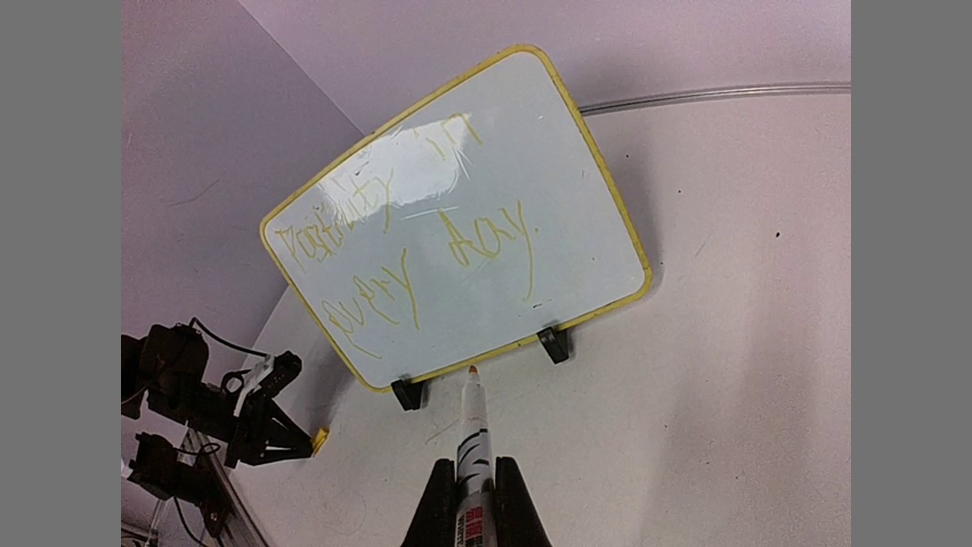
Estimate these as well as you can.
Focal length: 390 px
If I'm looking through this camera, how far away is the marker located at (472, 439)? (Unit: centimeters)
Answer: Approximately 10.4cm.
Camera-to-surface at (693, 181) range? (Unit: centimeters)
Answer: It's roughly 34.8cm from the lens.
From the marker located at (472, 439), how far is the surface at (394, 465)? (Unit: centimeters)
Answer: Close to 29.8cm.
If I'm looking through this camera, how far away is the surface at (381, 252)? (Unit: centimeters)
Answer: Close to 31.7cm.
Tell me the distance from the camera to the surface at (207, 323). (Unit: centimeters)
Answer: It's about 64.4cm away.
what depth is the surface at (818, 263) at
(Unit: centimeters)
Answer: The depth is 22.9cm.
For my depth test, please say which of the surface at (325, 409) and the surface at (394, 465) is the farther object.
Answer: the surface at (325, 409)
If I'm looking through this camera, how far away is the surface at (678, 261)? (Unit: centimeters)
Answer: 31.1cm from the camera.
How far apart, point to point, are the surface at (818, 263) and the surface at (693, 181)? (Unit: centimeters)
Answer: Best guess: 15.6cm.
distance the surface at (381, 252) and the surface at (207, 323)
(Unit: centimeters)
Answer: Somewhere around 57.0cm.
